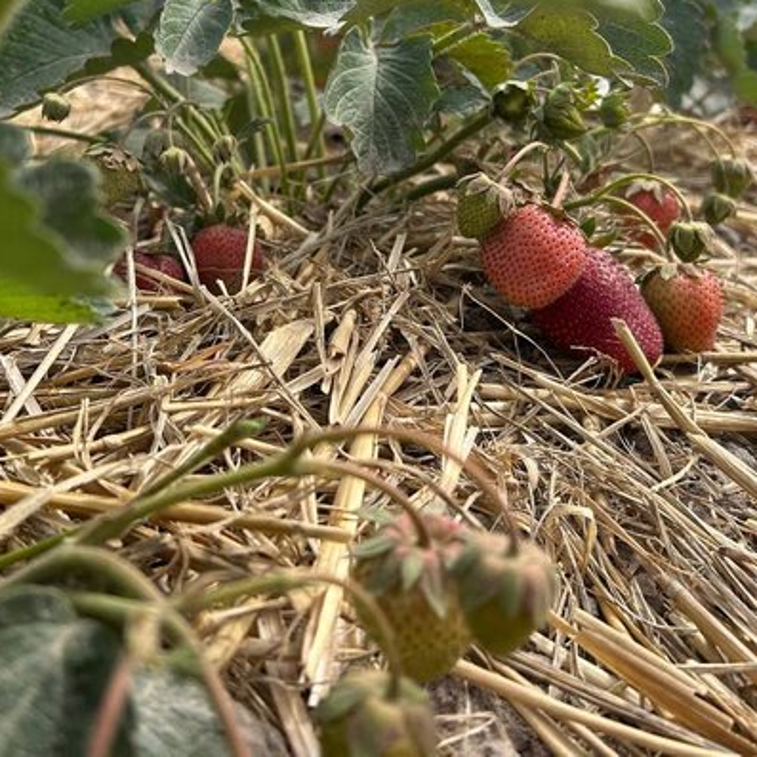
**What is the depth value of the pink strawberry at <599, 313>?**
0.484 meters

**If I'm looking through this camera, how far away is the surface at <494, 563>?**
0.324 meters

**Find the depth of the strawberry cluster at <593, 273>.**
0.489 meters

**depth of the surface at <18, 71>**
0.505 meters

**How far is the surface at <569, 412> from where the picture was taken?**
0.469 meters

